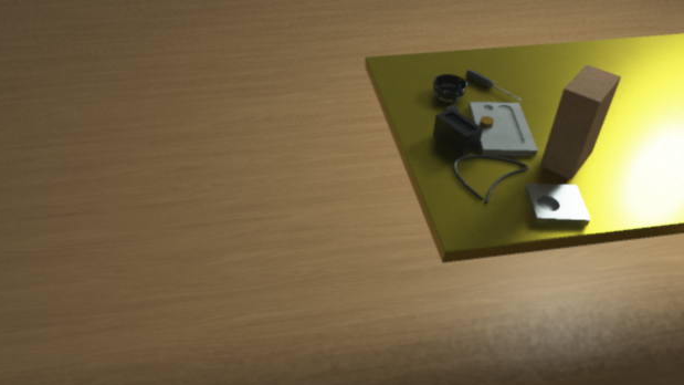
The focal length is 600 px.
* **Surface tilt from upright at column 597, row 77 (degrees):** 90
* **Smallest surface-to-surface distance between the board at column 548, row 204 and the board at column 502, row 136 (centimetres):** 9.4
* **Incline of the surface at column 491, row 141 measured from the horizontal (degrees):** 0
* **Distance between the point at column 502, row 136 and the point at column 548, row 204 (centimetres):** 18.2
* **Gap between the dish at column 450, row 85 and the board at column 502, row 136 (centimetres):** 2.5
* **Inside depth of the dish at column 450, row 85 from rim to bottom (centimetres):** 2.6
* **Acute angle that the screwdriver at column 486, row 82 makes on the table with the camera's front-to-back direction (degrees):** 44
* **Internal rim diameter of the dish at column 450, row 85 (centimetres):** 7.0
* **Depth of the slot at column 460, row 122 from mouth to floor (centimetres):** 0.6
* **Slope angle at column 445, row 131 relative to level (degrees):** 89
